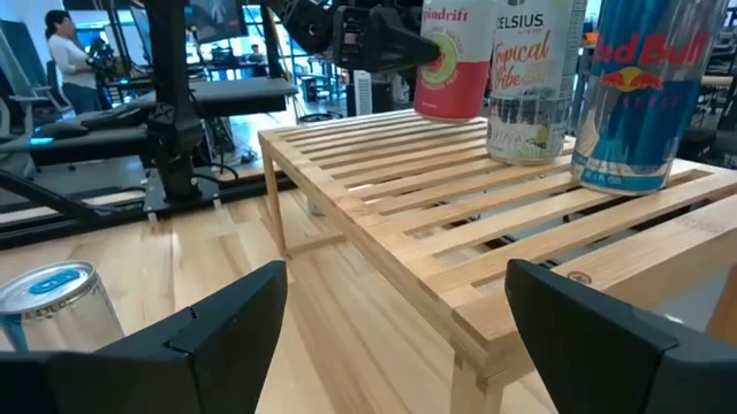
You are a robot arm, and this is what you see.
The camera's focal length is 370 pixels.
A cursor meant for the Red Bull can at (633, 97) was placed on the pink-and-white Spindrift can at (451, 62) by mistake. Which direction, as seen in this photo, corrects it: right or left?
Answer:
right
For an observer way out past the Red Bull can at (633, 97) and the pink-and-white Spindrift can at (451, 62), facing the camera, which would be the foreground object, the pink-and-white Spindrift can at (451, 62) or the Red Bull can at (633, 97)?
Answer:
the pink-and-white Spindrift can
If a robot told to pick up whichever of the pink-and-white Spindrift can at (451, 62) or the Red Bull can at (633, 97) is on the left grabbed the wrong one, which did it grab?
Answer:
the Red Bull can
